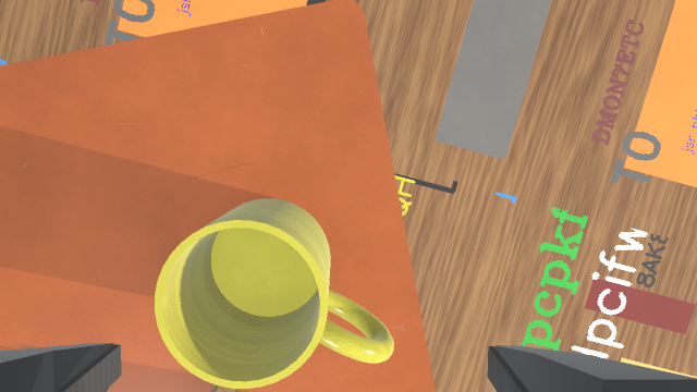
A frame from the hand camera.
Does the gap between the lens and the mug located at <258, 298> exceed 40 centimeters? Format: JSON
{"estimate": false}
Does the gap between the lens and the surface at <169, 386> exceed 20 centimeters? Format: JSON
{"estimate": true}
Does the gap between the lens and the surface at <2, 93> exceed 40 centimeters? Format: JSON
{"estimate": false}
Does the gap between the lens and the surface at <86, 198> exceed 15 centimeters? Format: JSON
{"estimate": true}
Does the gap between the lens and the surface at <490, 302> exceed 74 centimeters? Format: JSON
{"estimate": false}
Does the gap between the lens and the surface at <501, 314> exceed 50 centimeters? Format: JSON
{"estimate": false}
